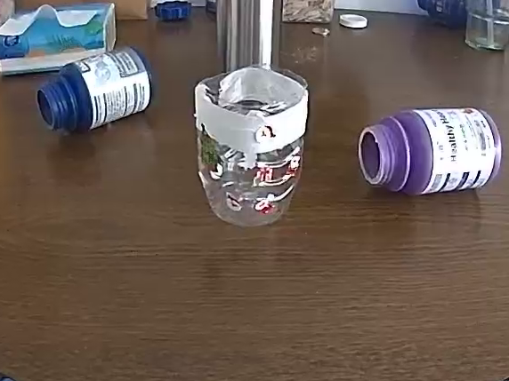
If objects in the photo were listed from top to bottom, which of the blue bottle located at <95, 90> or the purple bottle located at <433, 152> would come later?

The purple bottle.

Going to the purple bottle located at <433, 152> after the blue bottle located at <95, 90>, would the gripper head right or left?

Right.

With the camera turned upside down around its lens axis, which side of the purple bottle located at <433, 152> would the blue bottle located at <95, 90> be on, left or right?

Right.

